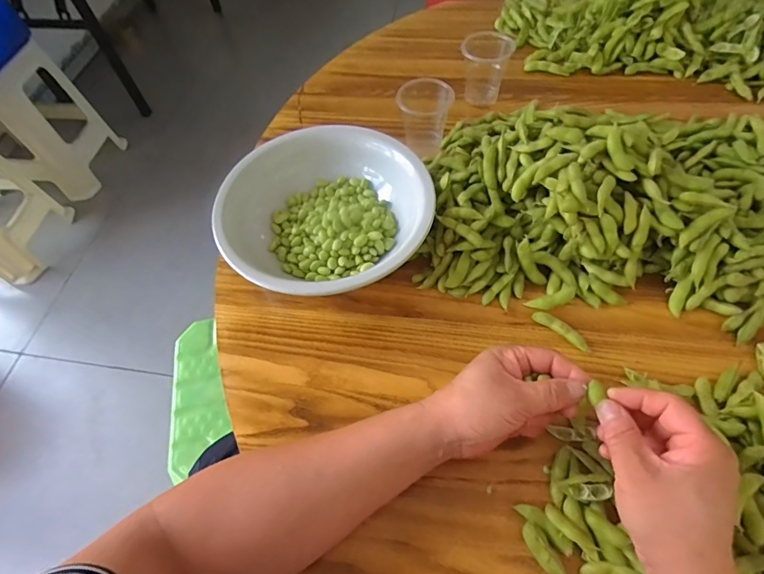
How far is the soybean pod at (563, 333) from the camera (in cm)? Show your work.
Opposite edges: (533, 312), (588, 347)
Actual size ≈ 6.2 cm
Size in the image = √((588 − 533)² + (347 − 312)²) = 65 px
Focal length ≈ 440 px
Depth = focal length × actual size ÷ size in the image = 440 × 6.2 ÷ 65 = 42.0 cm
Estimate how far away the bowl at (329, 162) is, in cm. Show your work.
Opposite edges: (212, 209), (435, 209)
Actual size ≈ 23.5 cm
Size in the image = 435 − 212 = 223 px
Depth = focal length × actual size ÷ size in the image = 440 × 23.5 ÷ 223 = 46.4 cm
